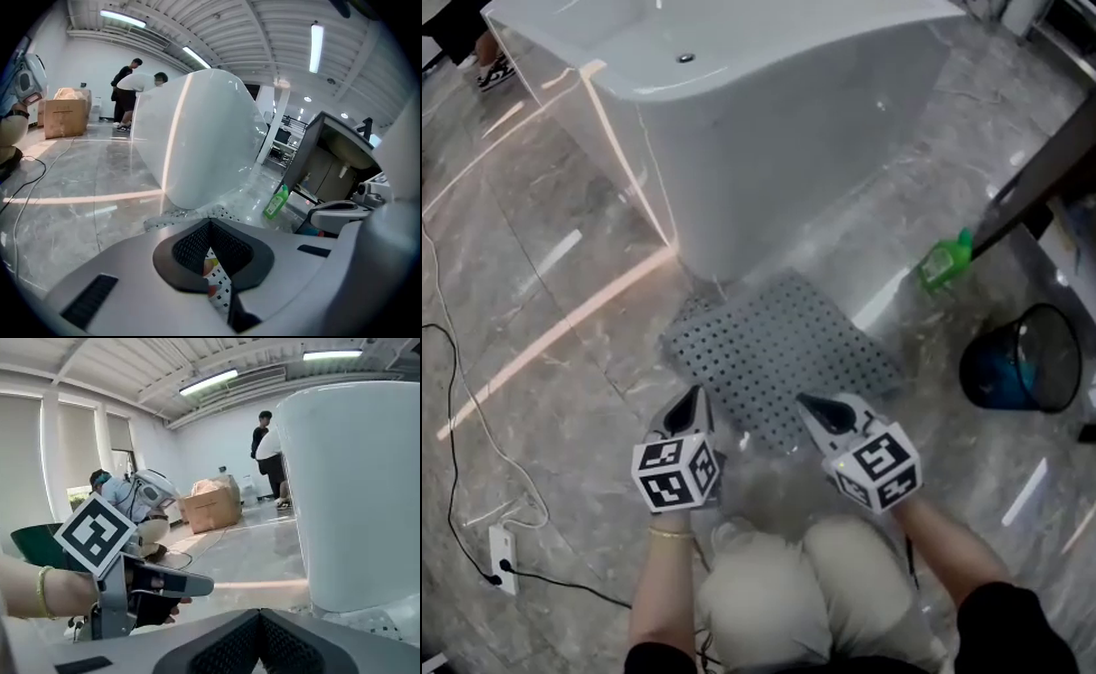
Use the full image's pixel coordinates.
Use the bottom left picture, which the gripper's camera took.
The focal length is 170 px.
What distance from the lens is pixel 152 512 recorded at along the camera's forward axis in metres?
1.48

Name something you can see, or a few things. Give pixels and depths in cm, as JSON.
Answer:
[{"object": "mat", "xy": [383, 628], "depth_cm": 17.6}]

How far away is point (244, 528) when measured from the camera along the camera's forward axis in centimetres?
168.4

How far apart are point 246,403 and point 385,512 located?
4663mm

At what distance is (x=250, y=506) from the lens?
347.8 centimetres

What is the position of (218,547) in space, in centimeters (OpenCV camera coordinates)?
(5.5, 33.3, 133.1)

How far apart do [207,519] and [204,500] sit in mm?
240

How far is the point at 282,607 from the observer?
0.44 m

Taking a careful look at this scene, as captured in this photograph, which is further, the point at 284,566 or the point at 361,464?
the point at 284,566

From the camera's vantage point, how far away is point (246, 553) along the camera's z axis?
1.01 meters

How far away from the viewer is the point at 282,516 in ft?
5.59

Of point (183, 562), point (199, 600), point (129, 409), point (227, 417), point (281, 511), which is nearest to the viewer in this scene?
point (199, 600)

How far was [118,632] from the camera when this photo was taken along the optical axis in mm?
159

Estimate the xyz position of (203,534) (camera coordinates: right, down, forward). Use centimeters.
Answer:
(-8.6, 33.8, 203.2)

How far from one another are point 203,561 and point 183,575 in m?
0.97

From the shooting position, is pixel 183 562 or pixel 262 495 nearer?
pixel 183 562

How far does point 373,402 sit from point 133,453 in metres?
4.20

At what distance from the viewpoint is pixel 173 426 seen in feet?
15.24
